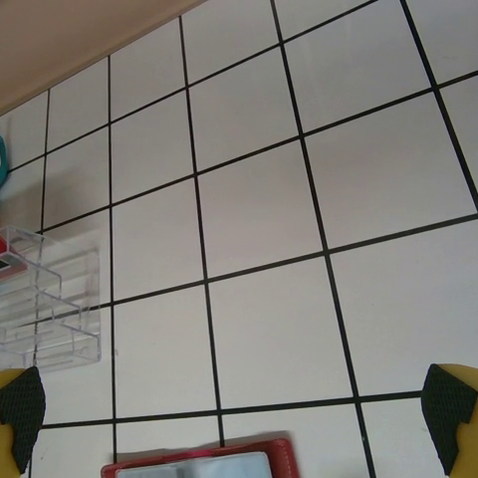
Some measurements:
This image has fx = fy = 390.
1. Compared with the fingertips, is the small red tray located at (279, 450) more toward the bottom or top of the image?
Bottom.
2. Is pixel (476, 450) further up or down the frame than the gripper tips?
Down.
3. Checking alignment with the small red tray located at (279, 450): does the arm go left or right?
Right.
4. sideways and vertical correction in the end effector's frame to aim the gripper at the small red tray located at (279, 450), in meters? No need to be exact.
Right: 0.04 meters / down: 0.17 meters.
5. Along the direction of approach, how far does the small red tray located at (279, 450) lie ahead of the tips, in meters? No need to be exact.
0.10 meters.
